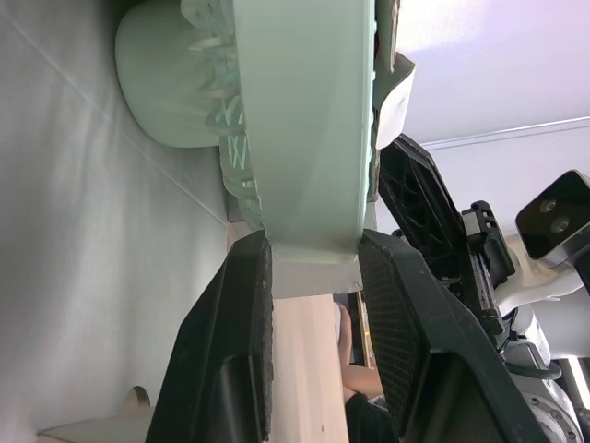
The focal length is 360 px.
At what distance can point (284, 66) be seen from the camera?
68 millimetres

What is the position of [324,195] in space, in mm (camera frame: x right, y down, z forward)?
(6, -6, 83)

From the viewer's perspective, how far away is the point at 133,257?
116 millimetres

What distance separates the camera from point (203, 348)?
0.062 m

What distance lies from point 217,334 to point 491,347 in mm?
47

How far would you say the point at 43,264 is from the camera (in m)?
0.083

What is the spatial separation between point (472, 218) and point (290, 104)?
15.6 centimetres

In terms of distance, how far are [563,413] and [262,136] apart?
0.259 metres

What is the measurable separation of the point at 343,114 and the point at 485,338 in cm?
4.8

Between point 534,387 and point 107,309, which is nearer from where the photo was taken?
point 107,309

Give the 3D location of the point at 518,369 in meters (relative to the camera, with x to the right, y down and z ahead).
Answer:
(0.138, 0.093, 0.223)

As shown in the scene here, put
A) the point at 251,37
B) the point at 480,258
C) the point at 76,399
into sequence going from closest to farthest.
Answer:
the point at 251,37, the point at 76,399, the point at 480,258

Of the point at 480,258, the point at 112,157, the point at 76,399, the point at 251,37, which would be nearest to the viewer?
the point at 251,37

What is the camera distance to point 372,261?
3.31 inches

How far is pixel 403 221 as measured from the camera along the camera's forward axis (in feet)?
0.609

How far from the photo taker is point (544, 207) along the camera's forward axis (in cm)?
18.2

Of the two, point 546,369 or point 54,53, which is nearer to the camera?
point 54,53

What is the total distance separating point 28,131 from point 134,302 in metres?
0.057

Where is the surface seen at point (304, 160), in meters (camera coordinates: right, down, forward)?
(0.002, -0.013, 0.077)

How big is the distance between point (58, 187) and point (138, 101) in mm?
45

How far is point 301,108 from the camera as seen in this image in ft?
0.232

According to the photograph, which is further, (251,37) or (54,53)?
(54,53)

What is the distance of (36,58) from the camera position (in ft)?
0.284
